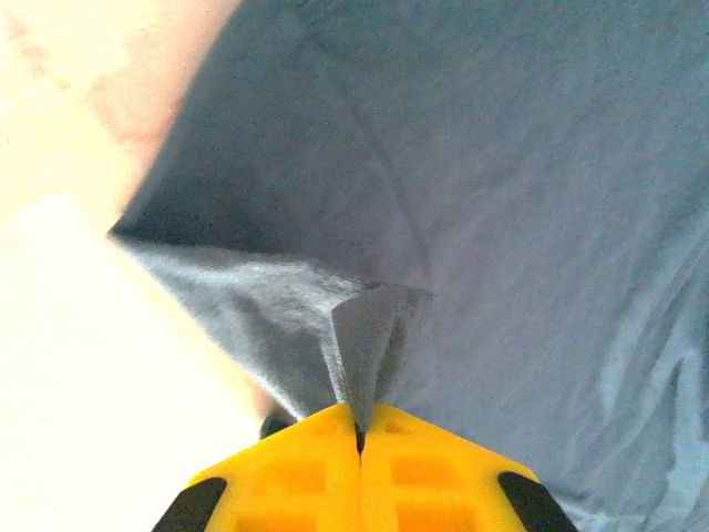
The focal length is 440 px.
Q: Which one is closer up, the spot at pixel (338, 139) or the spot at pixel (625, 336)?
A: the spot at pixel (338, 139)
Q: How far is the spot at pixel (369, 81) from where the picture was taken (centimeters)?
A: 13.3 cm
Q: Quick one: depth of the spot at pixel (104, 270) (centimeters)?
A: 13.9 cm
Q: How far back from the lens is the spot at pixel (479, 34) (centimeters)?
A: 13.5 cm
